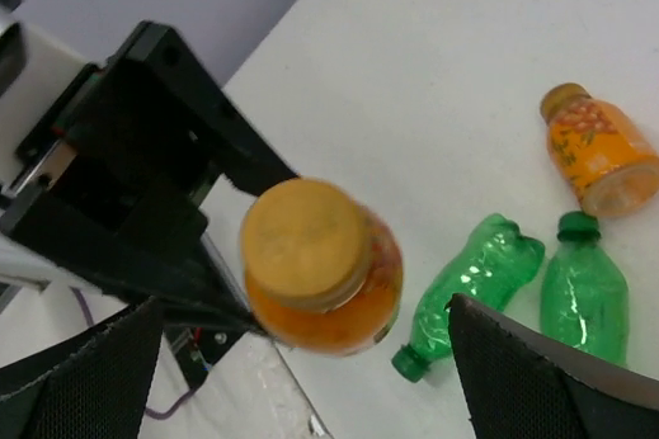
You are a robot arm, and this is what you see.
The gripper lines up with the orange bottle at pixel <601, 152> by moving to the right.
The cap at pixel <305, 244> is placed, relative to the green bottle at pixel <584, 294>, to the left in this shot.
Vertical direction in the photo, the green bottle at pixel <584, 294> to the orange bottle at pixel <601, 152>: up.
